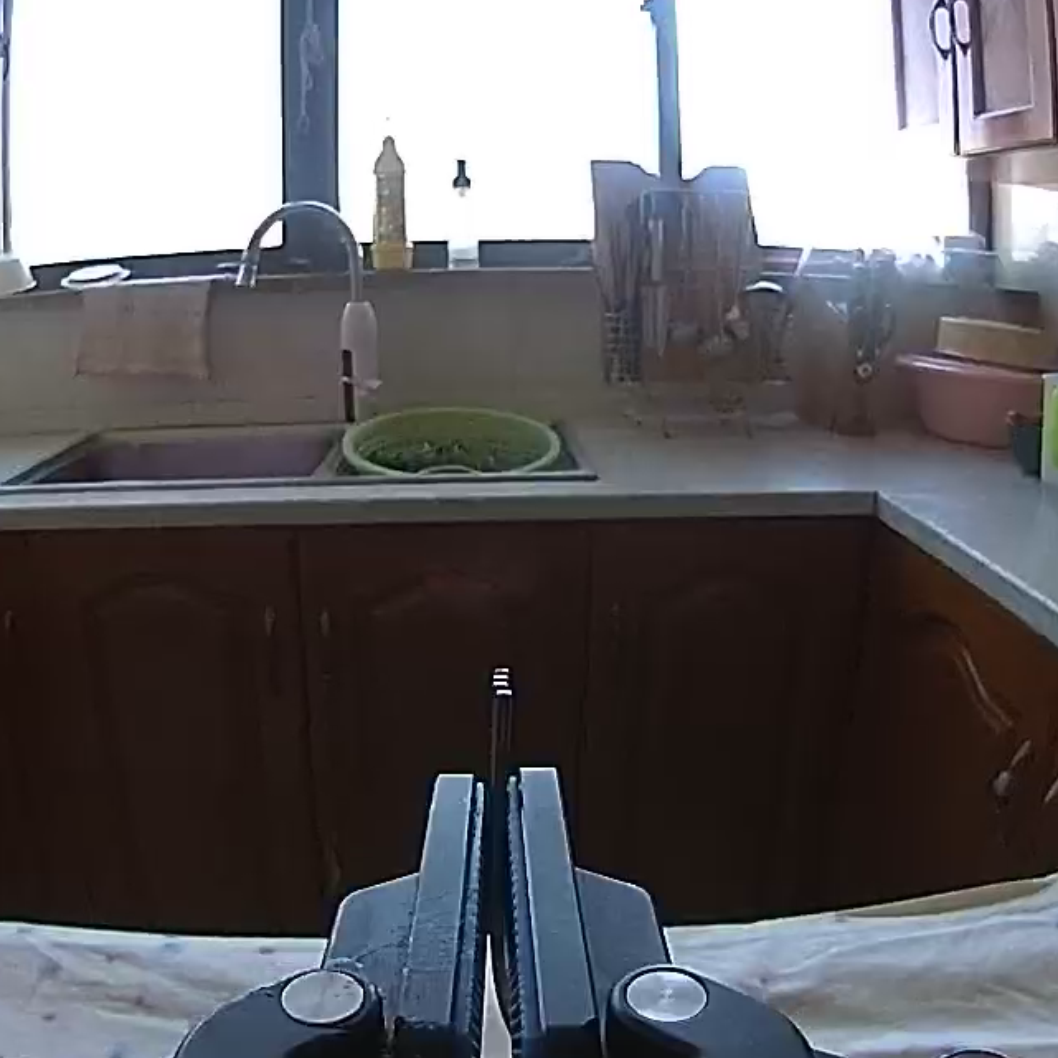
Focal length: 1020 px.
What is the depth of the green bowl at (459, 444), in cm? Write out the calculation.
Actual span ≈ 30.4 cm
Opposite edges: (340, 443), (562, 443)
Apparent span = 562 - 340 = 222 px
Distance = focal length × actual span / apparent span = 1020 × 30.4 / 222 = 139.7 cm
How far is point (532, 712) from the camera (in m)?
1.255
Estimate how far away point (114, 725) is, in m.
1.250
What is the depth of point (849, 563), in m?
1.205
